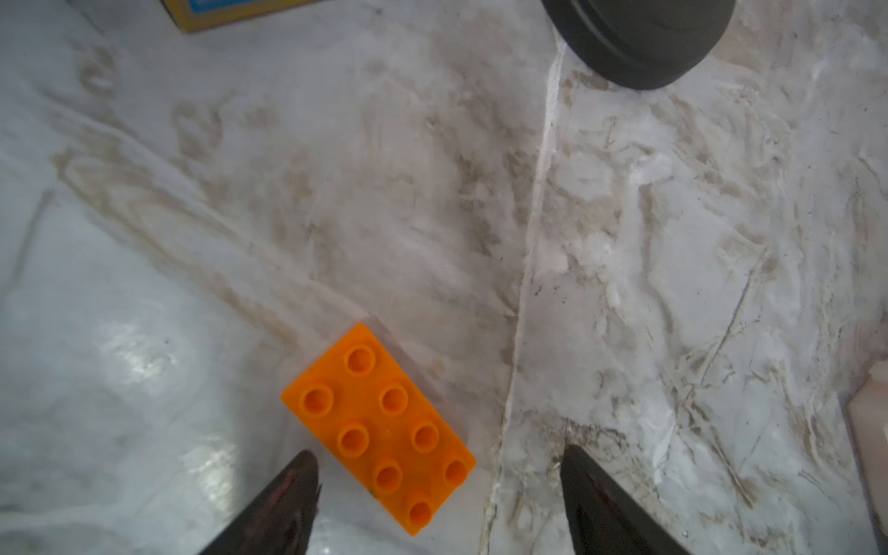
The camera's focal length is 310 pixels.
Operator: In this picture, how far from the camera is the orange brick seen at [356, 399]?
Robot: roughly 0.097 m
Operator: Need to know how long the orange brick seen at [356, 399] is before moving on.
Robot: roughly 0.062 m
